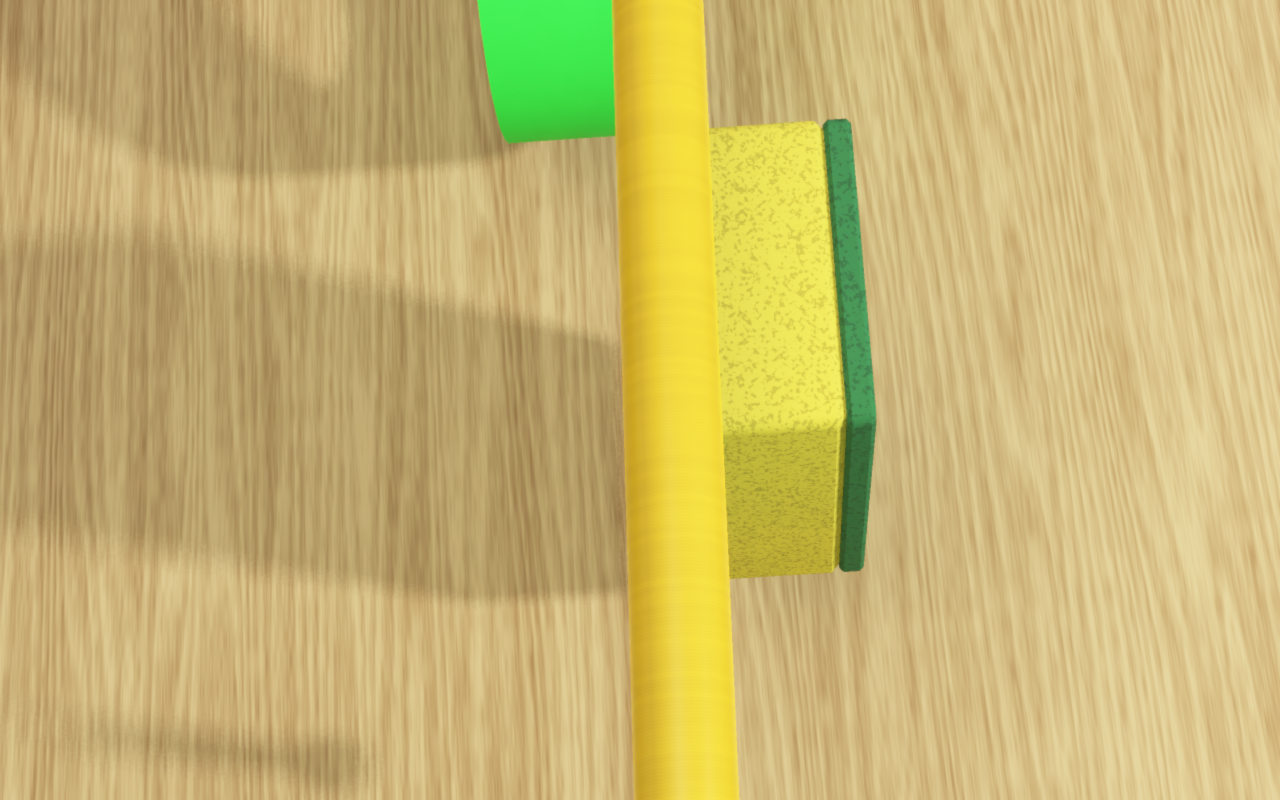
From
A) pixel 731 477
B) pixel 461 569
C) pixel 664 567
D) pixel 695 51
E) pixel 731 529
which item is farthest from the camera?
pixel 461 569

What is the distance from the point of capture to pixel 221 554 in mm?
627

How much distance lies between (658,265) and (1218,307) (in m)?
0.274

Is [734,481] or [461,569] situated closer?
[734,481]

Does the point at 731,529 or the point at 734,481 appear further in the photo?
the point at 731,529

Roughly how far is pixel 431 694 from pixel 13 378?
15.9 cm

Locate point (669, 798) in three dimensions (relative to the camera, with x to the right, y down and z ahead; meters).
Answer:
(0.005, 0.067, 0.376)

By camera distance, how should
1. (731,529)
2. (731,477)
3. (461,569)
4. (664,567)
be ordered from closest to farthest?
(664,567) < (731,477) < (731,529) < (461,569)

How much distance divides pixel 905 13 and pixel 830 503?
0.746 ft

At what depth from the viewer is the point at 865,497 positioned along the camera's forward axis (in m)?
0.498

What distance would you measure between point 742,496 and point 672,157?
0.101 meters

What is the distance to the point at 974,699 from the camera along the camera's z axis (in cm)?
59.8

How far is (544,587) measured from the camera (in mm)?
617

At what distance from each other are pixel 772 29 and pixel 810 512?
21.9 centimetres

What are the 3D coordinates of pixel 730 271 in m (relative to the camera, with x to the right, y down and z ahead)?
(0.019, -0.027, 0.467)

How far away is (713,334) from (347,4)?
0.317 metres

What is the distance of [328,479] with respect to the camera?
2.078 ft

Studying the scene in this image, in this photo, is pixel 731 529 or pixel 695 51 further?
pixel 731 529

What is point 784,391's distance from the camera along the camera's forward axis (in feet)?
1.497

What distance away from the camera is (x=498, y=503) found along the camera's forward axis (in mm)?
627

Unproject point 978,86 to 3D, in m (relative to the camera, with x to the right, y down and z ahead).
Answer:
(0.101, -0.093, 0.665)

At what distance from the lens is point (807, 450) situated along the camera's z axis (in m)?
0.467

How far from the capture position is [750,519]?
50.9 centimetres
